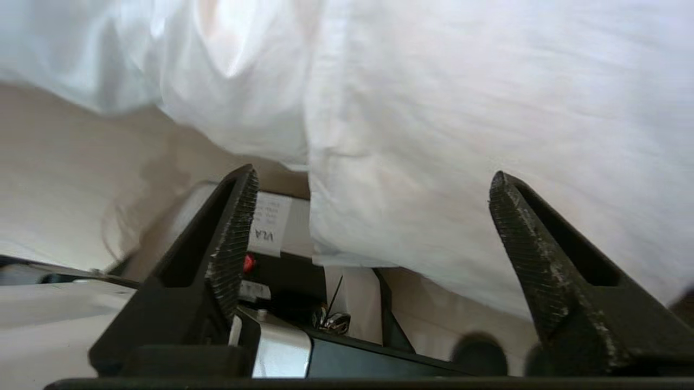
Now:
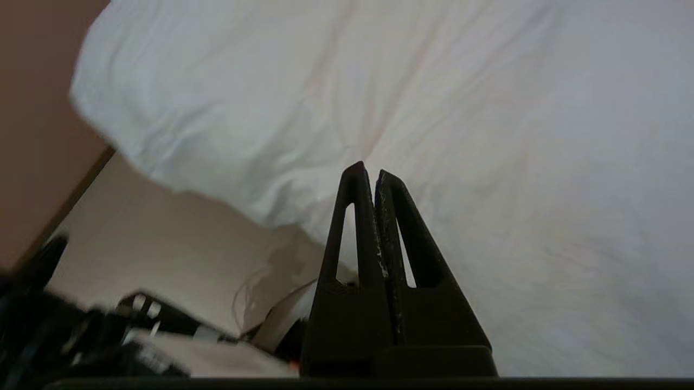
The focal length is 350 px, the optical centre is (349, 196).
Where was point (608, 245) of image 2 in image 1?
[646, 27]
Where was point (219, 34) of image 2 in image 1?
out of view
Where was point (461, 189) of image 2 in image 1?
out of view
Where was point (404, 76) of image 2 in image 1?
out of view
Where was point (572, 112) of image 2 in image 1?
out of view
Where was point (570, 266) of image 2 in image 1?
[579, 78]
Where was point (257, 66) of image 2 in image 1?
out of view
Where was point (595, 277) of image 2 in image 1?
[617, 90]
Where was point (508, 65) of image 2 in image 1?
out of view
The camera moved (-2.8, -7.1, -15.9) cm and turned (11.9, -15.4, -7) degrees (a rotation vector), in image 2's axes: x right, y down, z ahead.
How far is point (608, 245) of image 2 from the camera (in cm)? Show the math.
Same point in image 1: (646, 27)
Lens distortion: small
With the camera's turn undone = (646, 27) rotated by (-11.9, 15.4, 7) degrees = (845, 121)
Parallax in x = 845 - 608 = 237 px
Pixels from centre = 845 - 349 = 496 px
Depth = (focal length · move right - pixels from centre · move ahead) / parallax = (350 · (-2.8) - 496 · (-15.9)) / 237 = (-980 - (-7886.4)) / 237 = 6906.4 / 237 = 29.1 cm
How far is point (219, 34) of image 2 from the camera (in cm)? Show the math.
Same point in image 1: out of view, so can't triangulate
Depth by eye ≈ 67.0 cm
